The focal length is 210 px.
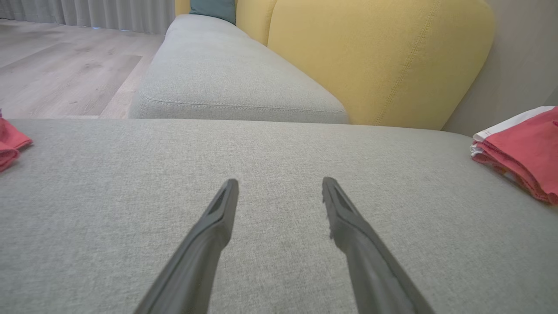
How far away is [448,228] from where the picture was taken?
200 mm

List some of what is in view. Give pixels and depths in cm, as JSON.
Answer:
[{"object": "floor", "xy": [52, 65], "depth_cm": 134.6}, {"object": "curtain", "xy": [109, 13], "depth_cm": 258.8}]

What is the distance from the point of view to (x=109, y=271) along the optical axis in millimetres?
121

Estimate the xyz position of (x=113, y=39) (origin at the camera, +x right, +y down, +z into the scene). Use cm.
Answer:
(-179.3, -139.1, 222.9)

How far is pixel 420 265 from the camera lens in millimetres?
162

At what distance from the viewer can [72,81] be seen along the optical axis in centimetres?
119.8

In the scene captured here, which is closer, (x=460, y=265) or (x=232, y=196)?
(x=232, y=196)

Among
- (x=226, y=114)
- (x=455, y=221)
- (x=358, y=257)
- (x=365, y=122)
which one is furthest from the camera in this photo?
(x=365, y=122)

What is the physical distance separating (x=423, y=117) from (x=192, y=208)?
0.689 meters

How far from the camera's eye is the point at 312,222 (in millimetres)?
176

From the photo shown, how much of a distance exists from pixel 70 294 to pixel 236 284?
0.293 feet

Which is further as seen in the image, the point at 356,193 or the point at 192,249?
the point at 356,193

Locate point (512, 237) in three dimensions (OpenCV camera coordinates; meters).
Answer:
(0.247, 0.074, 0.210)

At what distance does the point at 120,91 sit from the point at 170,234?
4.725ft

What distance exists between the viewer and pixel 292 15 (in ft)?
3.410

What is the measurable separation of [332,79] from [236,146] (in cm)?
62.0

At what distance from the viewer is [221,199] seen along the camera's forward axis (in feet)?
0.304

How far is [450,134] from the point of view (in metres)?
0.514
